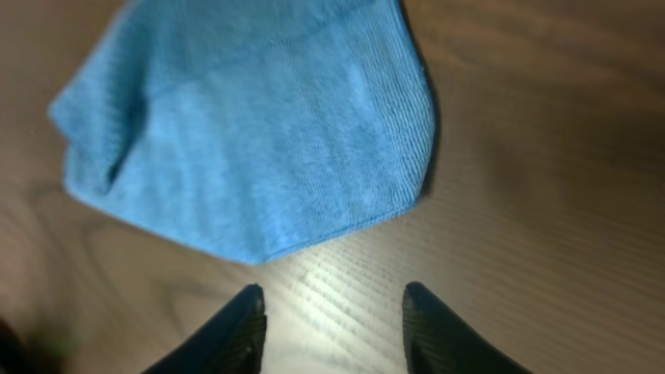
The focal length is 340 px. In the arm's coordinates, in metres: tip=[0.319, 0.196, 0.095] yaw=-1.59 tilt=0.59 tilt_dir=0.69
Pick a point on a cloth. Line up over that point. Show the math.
Cloth: at (243, 110)
Going straight down, the gripper lands at: (403, 248)
Gap right in the image ≈ -0.108 m
Gap up in the image ≈ 0.086 m
Image right, in the arm's axes = (cos(yaw), sin(yaw)) = (cos(-1.59), sin(-1.59)) = (-0.019, -1.000)
Image up, in the arm's axes = (-sin(yaw), cos(yaw)) = (1.000, -0.019)
Move = gap right × image right + gap up × image up = -0.108 × (-0.019, -1.000) + 0.086 × (1.000, -0.019) = (0.088, 0.106) m
New position = tip + move = (0.319, 0.196) + (0.088, 0.106) = (0.407, 0.302) m
Distance to move = √(0.088² + 0.106²) = 0.138 m
Lined up to begin with (within 0.02 m)? 0.138 ≥ 0.02, so no
